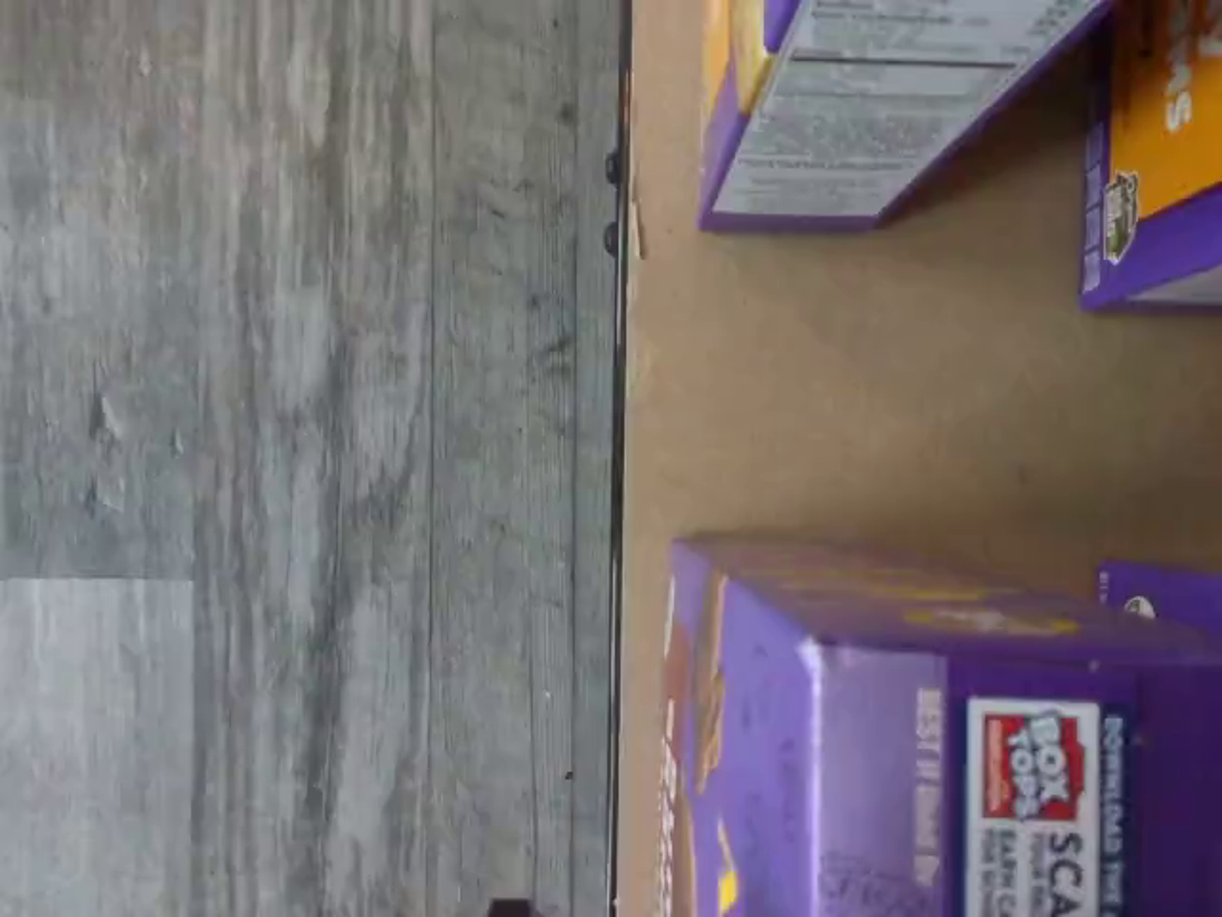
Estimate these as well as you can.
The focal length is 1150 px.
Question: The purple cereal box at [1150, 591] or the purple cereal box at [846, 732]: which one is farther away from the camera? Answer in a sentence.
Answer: Between the purple cereal box at [1150, 591] and the purple cereal box at [846, 732], the one lying at greater depth is the purple cereal box at [1150, 591].

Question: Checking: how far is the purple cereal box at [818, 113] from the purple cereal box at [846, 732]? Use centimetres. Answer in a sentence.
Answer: The straight-line distance between the purple cereal box at [818, 113] and the purple cereal box at [846, 732] is 14 centimeters.

